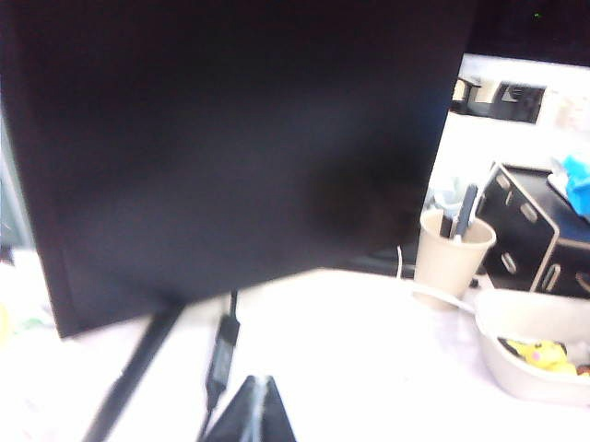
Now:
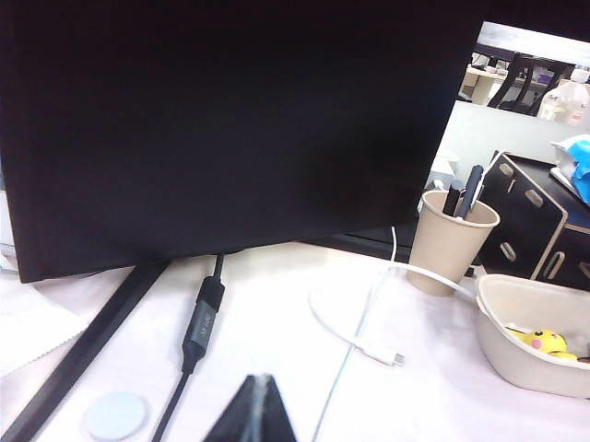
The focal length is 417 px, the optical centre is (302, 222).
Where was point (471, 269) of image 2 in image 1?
[475, 280]
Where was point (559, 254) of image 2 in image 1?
[554, 267]
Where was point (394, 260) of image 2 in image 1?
[400, 276]
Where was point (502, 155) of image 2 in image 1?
[499, 166]
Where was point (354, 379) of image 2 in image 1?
[364, 403]
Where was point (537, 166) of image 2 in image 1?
[535, 174]
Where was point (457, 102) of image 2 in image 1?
[451, 115]
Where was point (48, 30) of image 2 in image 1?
[66, 130]
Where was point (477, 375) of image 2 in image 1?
[481, 389]
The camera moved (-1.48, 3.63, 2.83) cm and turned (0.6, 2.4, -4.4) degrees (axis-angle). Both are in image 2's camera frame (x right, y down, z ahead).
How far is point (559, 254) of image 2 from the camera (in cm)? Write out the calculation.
In image 1: (554, 267)
Lens distortion: small
With the camera's turn undone = (554, 267) rotated by (-0.6, -2.4, 4.4) degrees = (527, 288)
Disparity in y = 288 − 254 = 34 px
Pixels from centre = 288 − 222 = 66 px
Depth = (focal length × move down − pixels from centre × move ahead) / disparity = (417 × 3.63 − 66 × 2.83) / 34 = (1513.71 − 186.78) / 34 = 1326.93 / 34 = 39.0 cm
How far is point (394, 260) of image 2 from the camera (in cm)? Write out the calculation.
In image 1: (400, 276)
Lens distortion: small
With the camera's turn undone = (400, 276) rotated by (-0.6, -2.4, 4.4) degrees = (377, 287)
Disparity in y = 287 − 260 = 27 px
Pixels from centre = 287 − 222 = 65 px
Depth = (focal length × move down − pixels from centre × move ahead) / disparity = (417 × 3.63 − 65 × 2.83) / 27 = (1513.71 − 183.95) / 27 = 1329.76 / 27 = 49.3 cm
